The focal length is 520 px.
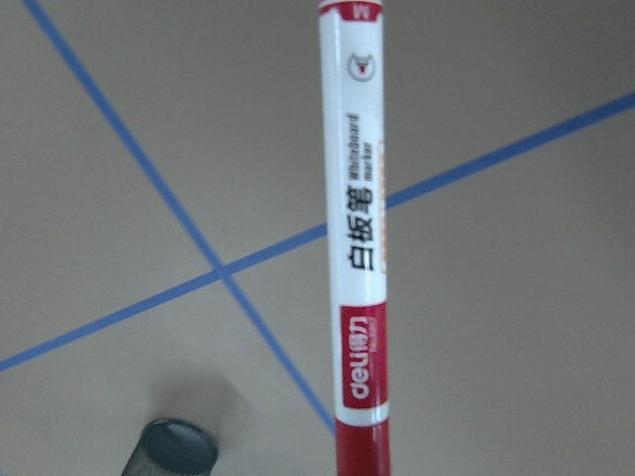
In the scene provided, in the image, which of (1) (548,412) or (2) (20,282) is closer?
(1) (548,412)

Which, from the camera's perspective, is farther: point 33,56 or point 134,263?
point 134,263

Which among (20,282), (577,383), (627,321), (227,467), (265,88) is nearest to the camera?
(265,88)

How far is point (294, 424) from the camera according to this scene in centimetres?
51.5

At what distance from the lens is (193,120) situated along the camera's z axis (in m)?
0.378

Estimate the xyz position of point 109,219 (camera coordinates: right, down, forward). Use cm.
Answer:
(-17.3, -1.6, 43.3)

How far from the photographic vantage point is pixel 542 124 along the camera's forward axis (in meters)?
0.338

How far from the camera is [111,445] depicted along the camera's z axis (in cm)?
58.2

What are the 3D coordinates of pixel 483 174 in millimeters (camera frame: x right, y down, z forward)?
(117, -45, 361)

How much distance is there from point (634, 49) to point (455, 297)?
0.210m

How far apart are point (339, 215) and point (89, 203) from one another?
0.367 meters

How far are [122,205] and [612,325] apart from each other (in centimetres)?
40.2

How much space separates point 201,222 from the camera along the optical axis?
0.420 m

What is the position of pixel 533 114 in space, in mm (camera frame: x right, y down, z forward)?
(142, -81, 336)

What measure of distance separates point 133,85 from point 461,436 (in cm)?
41.3

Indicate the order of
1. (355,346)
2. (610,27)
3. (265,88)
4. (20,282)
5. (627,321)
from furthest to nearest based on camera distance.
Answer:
1. (20,282)
2. (627,321)
3. (265,88)
4. (610,27)
5. (355,346)

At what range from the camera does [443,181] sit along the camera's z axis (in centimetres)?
36.8

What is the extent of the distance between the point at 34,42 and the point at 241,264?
0.222m

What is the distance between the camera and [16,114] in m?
0.398

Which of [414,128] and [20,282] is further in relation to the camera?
[20,282]

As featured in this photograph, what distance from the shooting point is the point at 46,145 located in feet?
1.336

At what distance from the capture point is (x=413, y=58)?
1.094 feet

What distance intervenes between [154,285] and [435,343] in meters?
0.250
